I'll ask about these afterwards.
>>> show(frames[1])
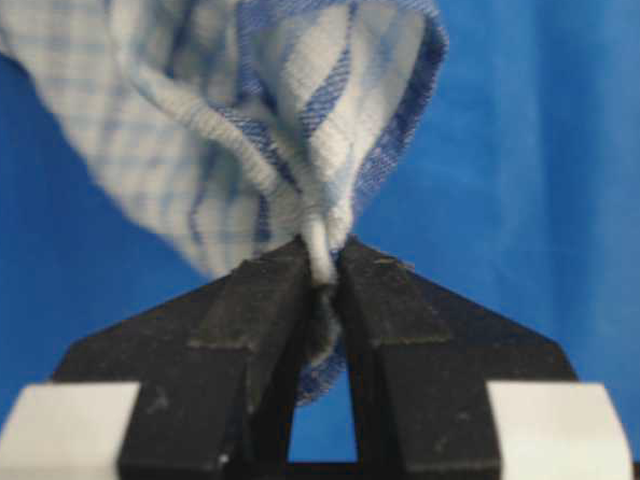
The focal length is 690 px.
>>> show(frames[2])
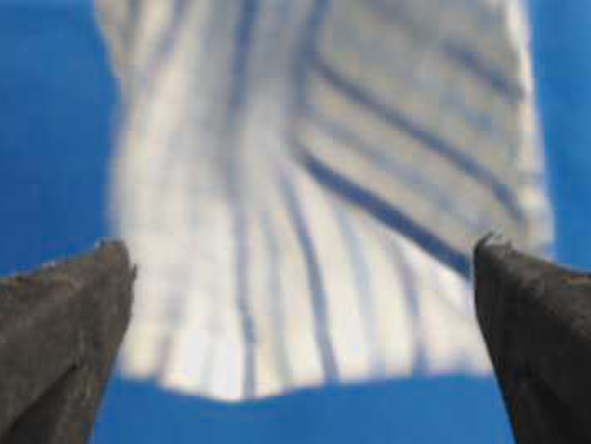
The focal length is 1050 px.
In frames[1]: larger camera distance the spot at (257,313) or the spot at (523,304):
The spot at (523,304)
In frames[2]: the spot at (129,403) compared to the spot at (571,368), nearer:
The spot at (571,368)
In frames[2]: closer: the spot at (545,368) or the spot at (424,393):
The spot at (545,368)
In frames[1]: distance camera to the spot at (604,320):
30.0 cm
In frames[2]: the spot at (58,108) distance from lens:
49.5 cm
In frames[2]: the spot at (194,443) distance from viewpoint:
47.6 cm
